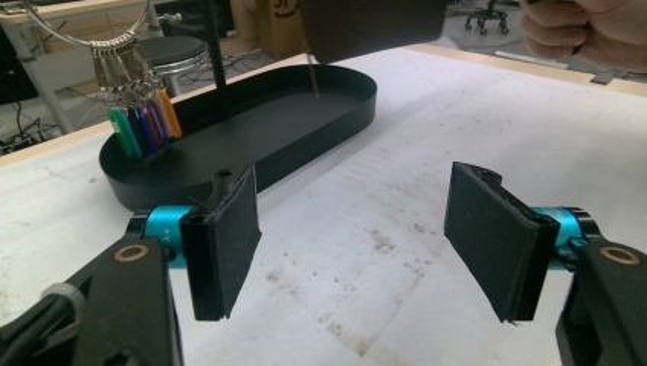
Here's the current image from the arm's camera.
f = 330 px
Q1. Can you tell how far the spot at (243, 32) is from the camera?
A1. 266.6 cm

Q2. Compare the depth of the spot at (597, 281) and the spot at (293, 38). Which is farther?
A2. the spot at (293, 38)

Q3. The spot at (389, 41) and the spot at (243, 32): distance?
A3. 277.3 cm

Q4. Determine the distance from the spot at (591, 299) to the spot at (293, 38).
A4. 274.8 cm

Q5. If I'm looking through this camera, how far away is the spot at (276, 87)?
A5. 43.2 cm

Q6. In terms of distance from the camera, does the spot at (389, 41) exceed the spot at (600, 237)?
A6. yes

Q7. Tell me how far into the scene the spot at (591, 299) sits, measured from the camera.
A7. 6.1 cm

